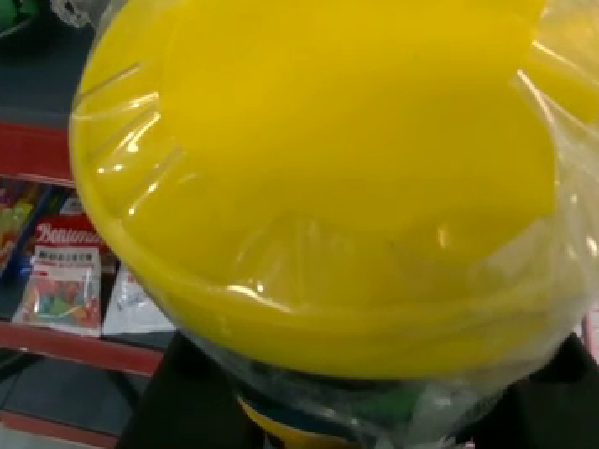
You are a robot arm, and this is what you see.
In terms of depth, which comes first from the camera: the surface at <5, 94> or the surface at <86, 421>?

the surface at <5, 94>

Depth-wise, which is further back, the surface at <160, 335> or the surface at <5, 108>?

the surface at <160, 335>

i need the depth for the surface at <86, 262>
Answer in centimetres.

74.7 cm

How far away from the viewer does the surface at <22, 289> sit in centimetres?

77.1 cm

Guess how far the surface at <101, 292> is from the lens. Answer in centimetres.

75.0 cm

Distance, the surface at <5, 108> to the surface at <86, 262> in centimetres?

40.8 cm

